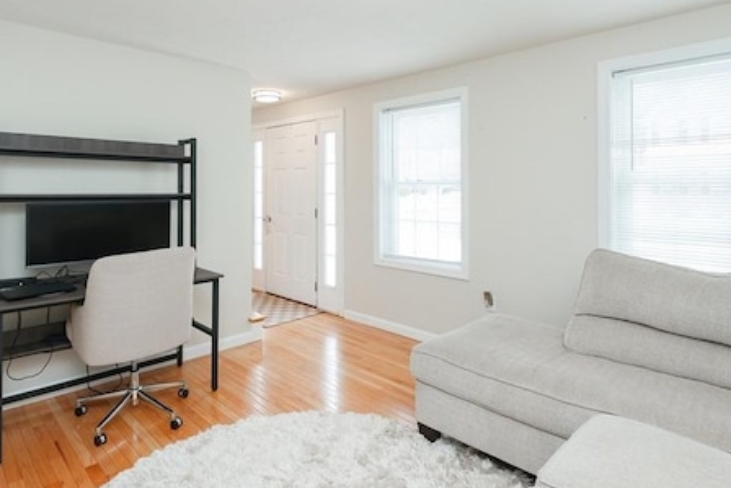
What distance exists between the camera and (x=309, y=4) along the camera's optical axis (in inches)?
101

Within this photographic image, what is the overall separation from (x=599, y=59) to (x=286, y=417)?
9.70ft

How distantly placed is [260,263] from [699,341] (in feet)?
15.1

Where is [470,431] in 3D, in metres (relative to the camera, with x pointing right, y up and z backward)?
(0.47, -0.87, -2.31)

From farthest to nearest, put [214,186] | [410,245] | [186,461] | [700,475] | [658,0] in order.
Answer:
[410,245] → [214,186] → [658,0] → [186,461] → [700,475]

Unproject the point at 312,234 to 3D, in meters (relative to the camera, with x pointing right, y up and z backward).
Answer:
(-0.60, 0.11, -5.25)

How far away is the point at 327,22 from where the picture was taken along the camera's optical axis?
2.86m

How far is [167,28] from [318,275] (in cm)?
300

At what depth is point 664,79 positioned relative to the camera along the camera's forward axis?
314cm

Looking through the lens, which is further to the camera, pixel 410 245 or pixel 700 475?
pixel 410 245

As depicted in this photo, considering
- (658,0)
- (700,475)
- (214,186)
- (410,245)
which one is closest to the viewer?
(700,475)

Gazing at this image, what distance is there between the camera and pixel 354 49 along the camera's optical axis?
3.44 m

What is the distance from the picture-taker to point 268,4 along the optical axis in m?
2.54

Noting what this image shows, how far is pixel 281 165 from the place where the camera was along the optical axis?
551 cm

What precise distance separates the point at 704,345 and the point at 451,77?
2633mm

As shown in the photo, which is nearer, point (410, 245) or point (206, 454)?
point (206, 454)

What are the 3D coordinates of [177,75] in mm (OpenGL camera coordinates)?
(-1400, 1244, -3403)

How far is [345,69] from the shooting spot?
13.0 ft

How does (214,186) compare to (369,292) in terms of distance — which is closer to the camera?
(214,186)

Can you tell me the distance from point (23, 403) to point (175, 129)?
2.07 m

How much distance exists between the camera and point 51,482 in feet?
6.54

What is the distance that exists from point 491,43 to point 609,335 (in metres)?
2.10

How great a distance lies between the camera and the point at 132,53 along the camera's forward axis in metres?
3.14
